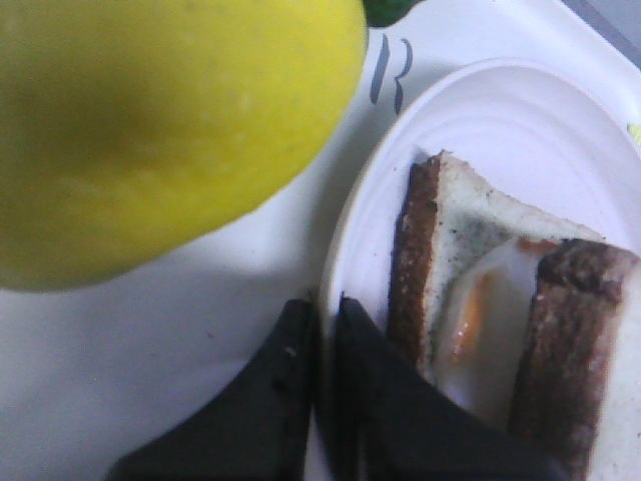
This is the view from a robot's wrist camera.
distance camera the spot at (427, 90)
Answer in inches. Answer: Approximately 5.8 in.
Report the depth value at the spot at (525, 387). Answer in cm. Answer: Approximately 11.8 cm.
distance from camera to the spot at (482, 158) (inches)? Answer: Approximately 7.3 in.
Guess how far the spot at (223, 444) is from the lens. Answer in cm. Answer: Approximately 6.1 cm.
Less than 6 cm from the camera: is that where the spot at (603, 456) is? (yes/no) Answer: No.
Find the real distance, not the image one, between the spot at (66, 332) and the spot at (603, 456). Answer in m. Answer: Approximately 0.115 m.
